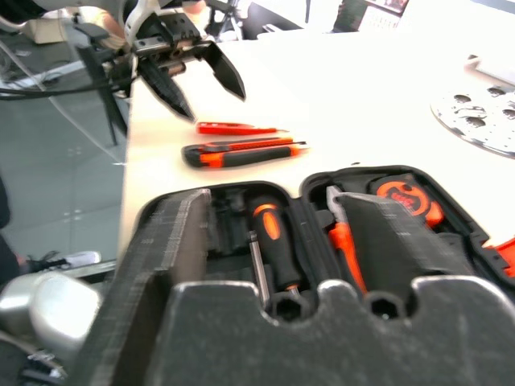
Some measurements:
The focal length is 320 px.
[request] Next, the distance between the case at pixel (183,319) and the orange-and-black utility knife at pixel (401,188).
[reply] 293mm.
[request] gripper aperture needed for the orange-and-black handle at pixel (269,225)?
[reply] 25mm.
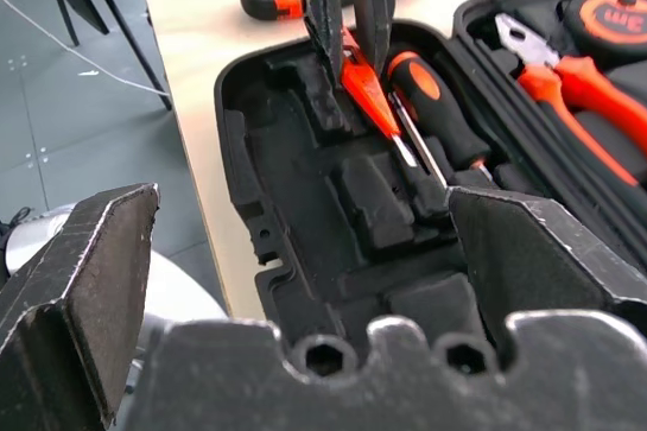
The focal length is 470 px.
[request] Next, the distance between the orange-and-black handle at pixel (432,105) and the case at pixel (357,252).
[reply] 90mm.
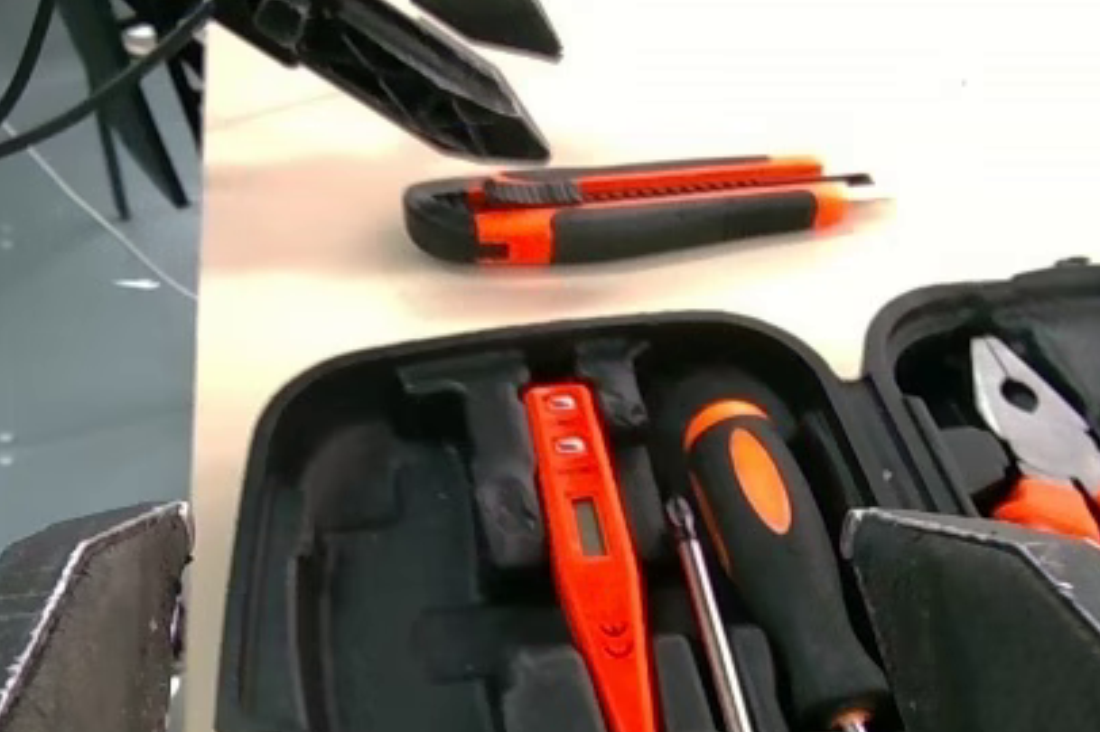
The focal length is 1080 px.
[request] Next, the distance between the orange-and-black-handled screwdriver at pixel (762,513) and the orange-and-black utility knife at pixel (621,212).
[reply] 132mm.
